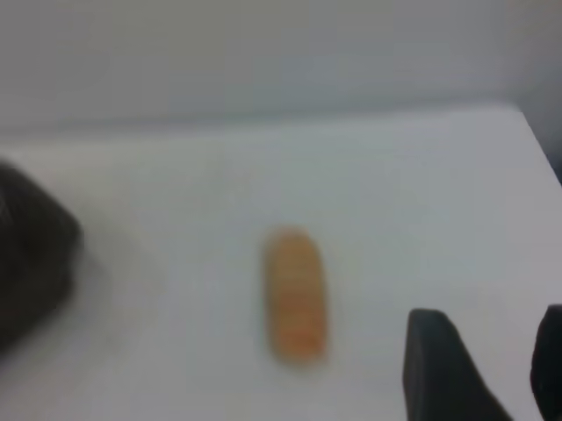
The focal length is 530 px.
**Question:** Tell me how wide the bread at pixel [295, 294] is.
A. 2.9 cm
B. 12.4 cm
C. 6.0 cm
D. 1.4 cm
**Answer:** C. 6.0 cm

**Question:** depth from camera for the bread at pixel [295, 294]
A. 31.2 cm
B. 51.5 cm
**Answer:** B. 51.5 cm

